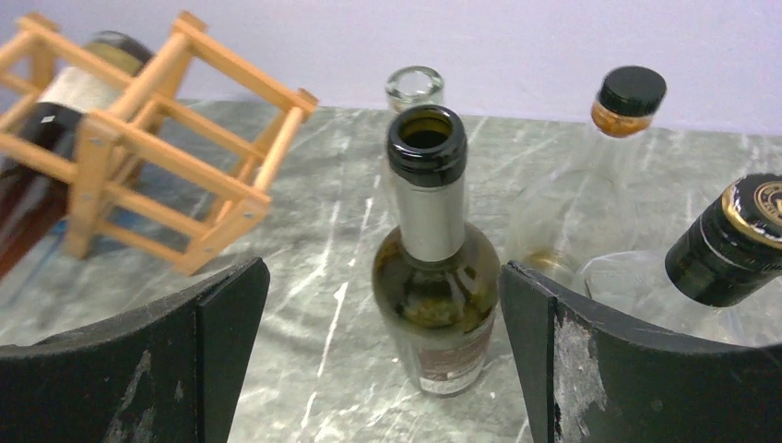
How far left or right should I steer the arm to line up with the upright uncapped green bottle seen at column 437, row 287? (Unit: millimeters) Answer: right 25
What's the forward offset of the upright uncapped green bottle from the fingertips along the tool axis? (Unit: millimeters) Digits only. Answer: 22
